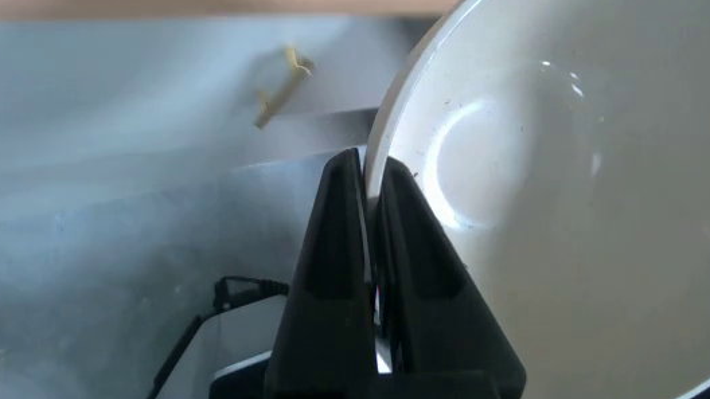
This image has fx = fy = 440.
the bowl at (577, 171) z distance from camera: 16.6 centimetres
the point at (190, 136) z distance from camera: 46.1 centimetres
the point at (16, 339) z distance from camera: 75.8 centimetres
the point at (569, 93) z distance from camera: 15.7 centimetres
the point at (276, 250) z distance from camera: 99.7 centimetres
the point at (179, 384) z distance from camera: 65.5 centimetres
